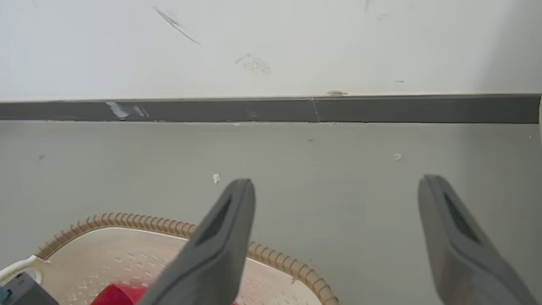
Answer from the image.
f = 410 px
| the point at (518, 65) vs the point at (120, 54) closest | The point at (518, 65). |
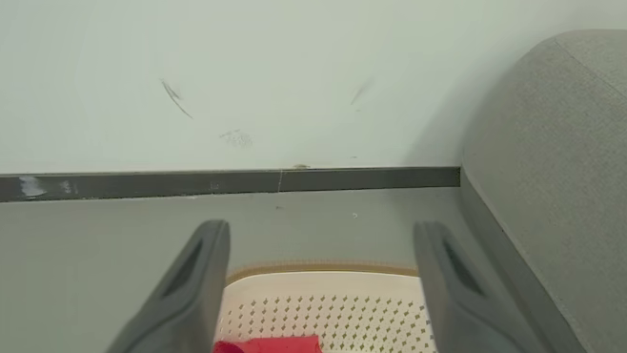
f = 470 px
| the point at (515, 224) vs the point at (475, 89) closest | The point at (515, 224). |
